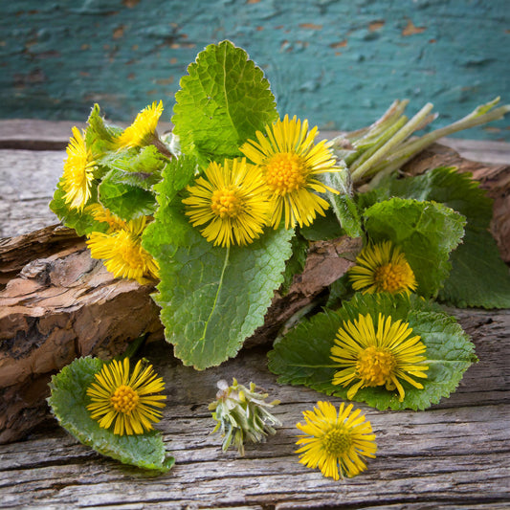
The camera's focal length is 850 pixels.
(1) distance from camera to the flower center @ column 285, row 172 in inches? Return JSON.
Solution: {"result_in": 9.5}
(2) Estimate the camera's range to the fuzzy stem @ column 392, row 143. I need it in inches. Return JSON.
Solution: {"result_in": 12.4}
(3) Estimate the camera's range to the yellow flower head @ column 292, row 169. I need it in inches. Return JSON.
Solution: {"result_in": 9.5}
(4) I need to know which of the wilted flower head @ column 242, row 414 and the point at column 366, row 255 is farther from the camera. Return JSON.
Solution: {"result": "point at column 366, row 255"}
(5) How far is the wilted flower head @ column 242, row 414 to the fuzzy stem @ column 392, row 143 in inches? Return JSON.
Solution: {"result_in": 5.2}
(6) Find the real distance, not the image one, between the point at column 68, row 375 and the yellow flower head @ column 292, row 169. I need it in inches. Return JSON.
Solution: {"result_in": 3.4}
(7) What is the distance between the camera and the point at column 68, row 375 in inches? Return JSON.
Solution: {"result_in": 9.4}
(8) How much distance separates the camera from the point at column 380, row 219 in inches? Return JSON.
Solution: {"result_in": 10.6}
